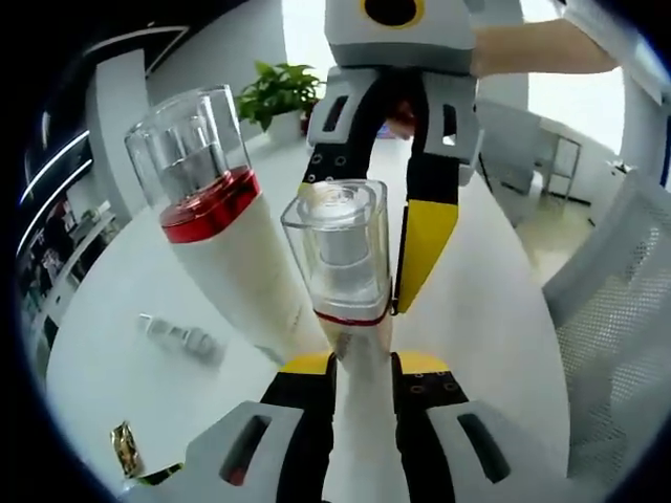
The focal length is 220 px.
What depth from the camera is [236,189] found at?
0.067 m

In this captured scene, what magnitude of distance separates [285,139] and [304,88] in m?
0.219

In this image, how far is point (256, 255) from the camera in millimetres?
78

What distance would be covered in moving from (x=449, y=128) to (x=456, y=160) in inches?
0.87

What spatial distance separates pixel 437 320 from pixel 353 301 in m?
0.115

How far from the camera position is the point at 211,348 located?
0.155m

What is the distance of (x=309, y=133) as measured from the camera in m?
0.097

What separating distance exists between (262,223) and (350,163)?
0.150 feet

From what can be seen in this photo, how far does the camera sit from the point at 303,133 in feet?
2.634

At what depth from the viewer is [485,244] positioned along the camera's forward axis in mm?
219

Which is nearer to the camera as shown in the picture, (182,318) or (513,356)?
(513,356)

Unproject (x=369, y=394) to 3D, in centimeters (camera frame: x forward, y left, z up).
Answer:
(12.6, -0.8, -8.9)

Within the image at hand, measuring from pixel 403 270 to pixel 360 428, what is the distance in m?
0.104

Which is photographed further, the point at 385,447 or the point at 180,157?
the point at 385,447

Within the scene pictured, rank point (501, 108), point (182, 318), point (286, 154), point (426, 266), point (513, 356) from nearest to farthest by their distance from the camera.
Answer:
point (426, 266) < point (513, 356) < point (182, 318) < point (286, 154) < point (501, 108)

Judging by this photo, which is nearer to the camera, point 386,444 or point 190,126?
point 190,126

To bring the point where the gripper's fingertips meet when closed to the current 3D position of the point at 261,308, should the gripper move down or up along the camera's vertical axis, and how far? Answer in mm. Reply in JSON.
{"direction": "up", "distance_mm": 28}

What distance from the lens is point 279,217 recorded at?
1.006ft

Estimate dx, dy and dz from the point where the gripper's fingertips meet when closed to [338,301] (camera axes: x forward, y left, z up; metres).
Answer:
(-0.051, 0.004, 0.036)

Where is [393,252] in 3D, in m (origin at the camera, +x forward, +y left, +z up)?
(0.226, -0.037, 0.006)

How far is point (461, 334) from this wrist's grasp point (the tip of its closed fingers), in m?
0.086

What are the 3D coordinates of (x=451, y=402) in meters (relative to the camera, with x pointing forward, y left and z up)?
(0.059, -0.032, -0.049)

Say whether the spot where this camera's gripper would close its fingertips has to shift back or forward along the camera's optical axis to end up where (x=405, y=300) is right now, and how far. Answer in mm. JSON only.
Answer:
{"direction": "back", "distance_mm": 33}

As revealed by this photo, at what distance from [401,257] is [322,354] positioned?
0.063m

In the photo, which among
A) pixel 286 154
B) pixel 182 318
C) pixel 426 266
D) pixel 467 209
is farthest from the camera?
pixel 286 154

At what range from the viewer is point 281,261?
9.7cm

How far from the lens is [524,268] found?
0.605ft
